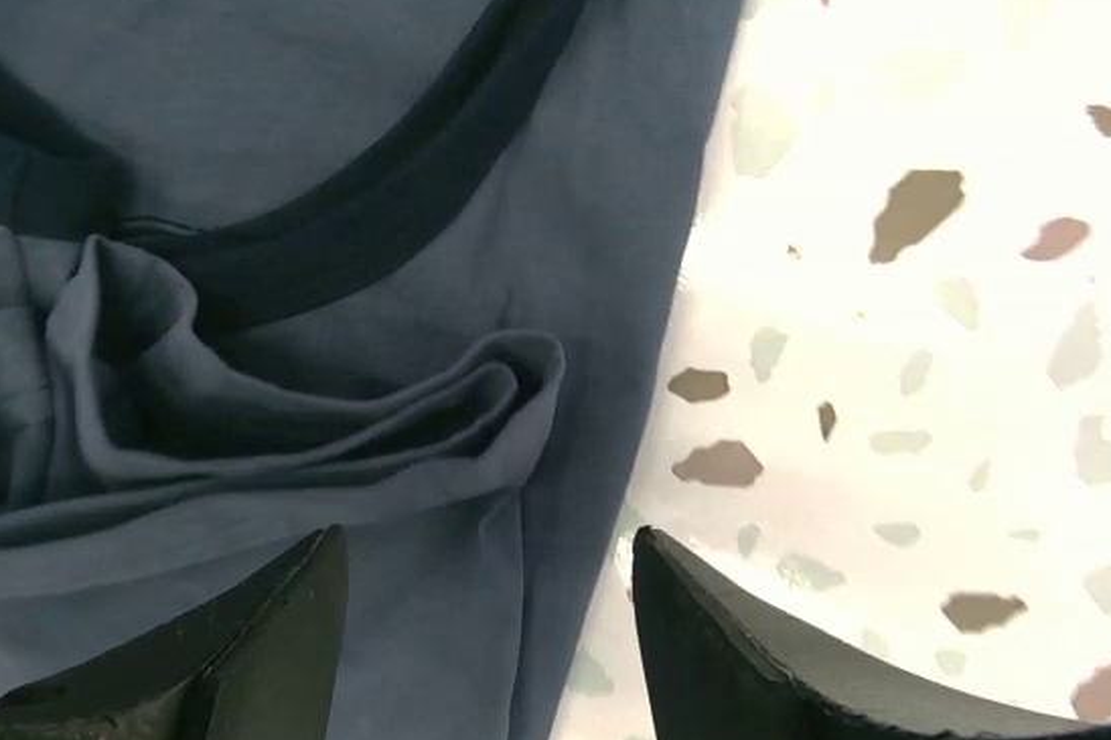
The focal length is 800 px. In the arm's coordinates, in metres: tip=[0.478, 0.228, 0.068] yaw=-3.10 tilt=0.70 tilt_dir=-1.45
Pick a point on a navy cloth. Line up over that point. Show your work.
Navy cloth: pixel (98, 404)
Where the gripper would land: (499, 500)
Error right in the picture ≈ -0.080 m
Error up in the picture ≈ 0.025 m
Picture right, in the arm's axes = (cos(yaw), sin(yaw)) = (cos(-3.10), sin(-3.10)) = (-0.999, -0.042)
Picture up, in the arm's axes = (-sin(yaw), cos(yaw)) = (0.042, -0.999)
Move = error right × picture right + error up × picture up = -0.080 × (-0.999, -0.042) + 0.025 × (0.042, -0.999) = (0.081, -0.022) m
New position = tip + move = (0.478, 0.228) + (0.081, -0.022) = (0.559, 0.206) m
Length of the move = √(0.081² + (-0.022)²) = 0.084 m
Already lined up (within 0.02 m)? 0.084 ≥ 0.02, so no
